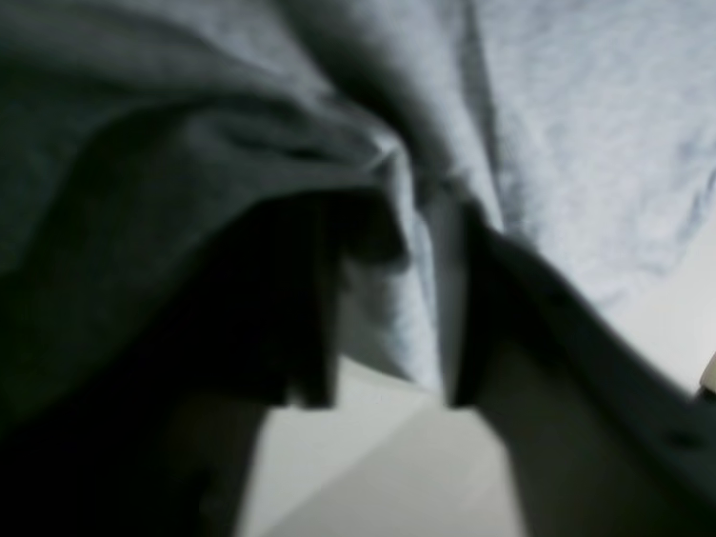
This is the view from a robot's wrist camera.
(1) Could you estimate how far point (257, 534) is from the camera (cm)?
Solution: 18.1 centimeters.
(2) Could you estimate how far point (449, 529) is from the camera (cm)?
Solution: 31.3 centimeters.
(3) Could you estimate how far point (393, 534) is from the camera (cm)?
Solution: 26.2 centimeters.
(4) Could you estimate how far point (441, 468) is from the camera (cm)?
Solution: 25.1 centimeters.
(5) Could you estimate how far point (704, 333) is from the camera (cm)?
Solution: 53.0 centimeters.
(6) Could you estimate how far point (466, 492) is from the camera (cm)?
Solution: 29.5 centimeters.
